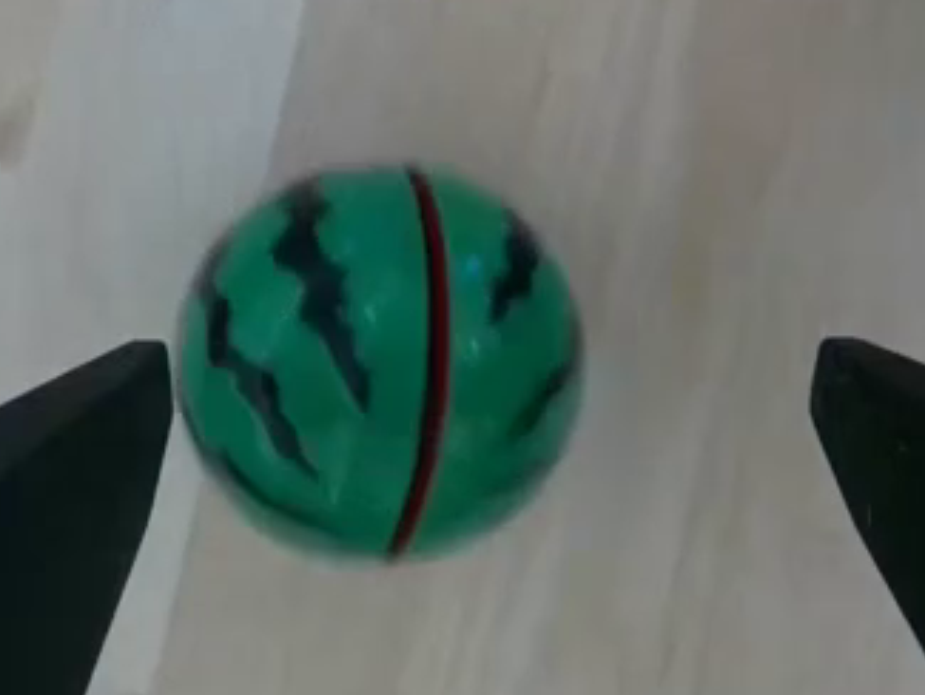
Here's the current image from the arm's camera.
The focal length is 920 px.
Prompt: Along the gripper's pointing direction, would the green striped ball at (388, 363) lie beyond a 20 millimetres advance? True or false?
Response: false

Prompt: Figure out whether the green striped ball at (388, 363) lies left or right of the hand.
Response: left

